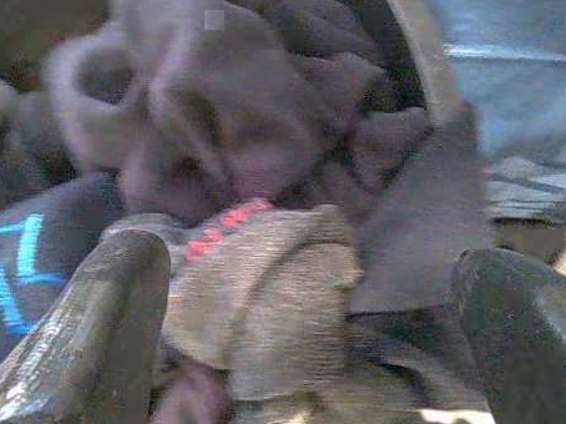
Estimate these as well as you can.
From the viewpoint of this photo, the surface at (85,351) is 63 millimetres away.
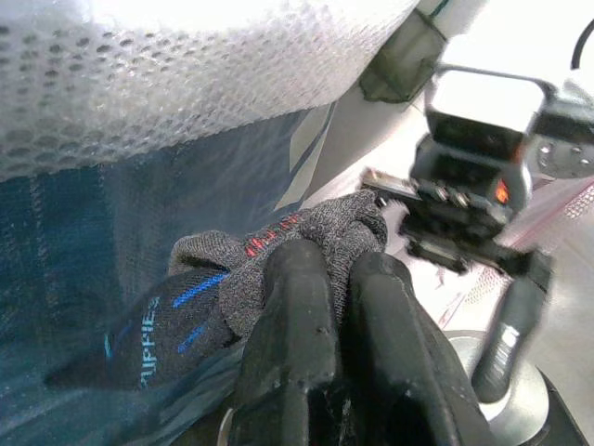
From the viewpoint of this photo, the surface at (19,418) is 258 millimetres away.
